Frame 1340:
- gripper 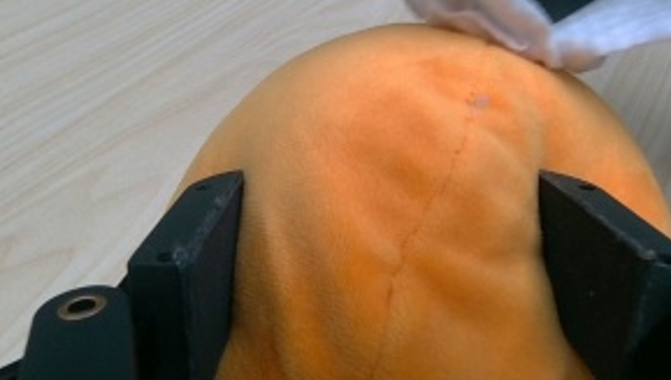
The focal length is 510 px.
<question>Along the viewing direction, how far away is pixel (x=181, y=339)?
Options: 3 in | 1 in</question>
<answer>3 in</answer>
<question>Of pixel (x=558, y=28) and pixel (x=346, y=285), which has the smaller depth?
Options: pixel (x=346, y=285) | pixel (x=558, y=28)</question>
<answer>pixel (x=346, y=285)</answer>
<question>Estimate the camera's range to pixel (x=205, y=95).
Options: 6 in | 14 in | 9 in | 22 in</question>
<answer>9 in</answer>
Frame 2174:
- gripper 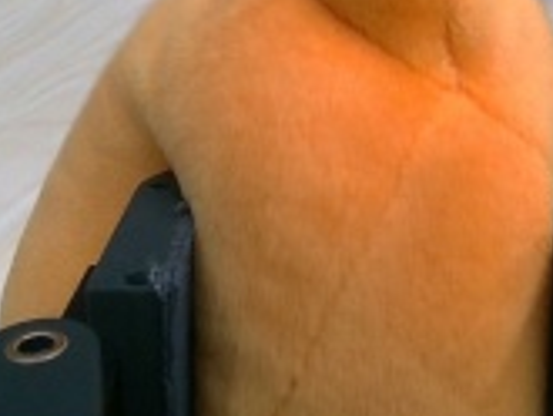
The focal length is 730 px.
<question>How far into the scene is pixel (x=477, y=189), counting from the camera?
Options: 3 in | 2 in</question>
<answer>3 in</answer>
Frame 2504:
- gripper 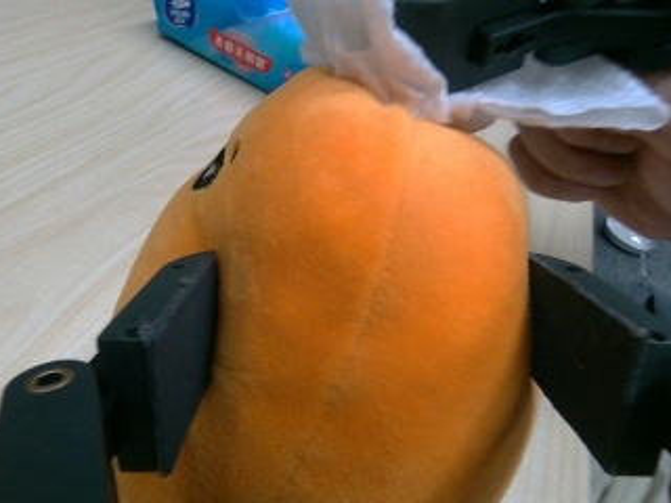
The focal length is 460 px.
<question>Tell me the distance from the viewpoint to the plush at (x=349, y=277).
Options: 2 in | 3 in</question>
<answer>3 in</answer>
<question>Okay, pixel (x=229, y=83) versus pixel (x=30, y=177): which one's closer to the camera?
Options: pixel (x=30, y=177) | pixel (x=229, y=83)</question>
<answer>pixel (x=30, y=177)</answer>
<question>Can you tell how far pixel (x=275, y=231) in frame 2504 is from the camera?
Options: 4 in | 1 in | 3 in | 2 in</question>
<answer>4 in</answer>
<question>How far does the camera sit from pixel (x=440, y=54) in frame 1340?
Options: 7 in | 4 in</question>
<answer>4 in</answer>
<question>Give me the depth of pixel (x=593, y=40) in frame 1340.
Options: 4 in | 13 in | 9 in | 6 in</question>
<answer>4 in</answer>
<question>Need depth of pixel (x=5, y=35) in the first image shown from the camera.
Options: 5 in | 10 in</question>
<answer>10 in</answer>
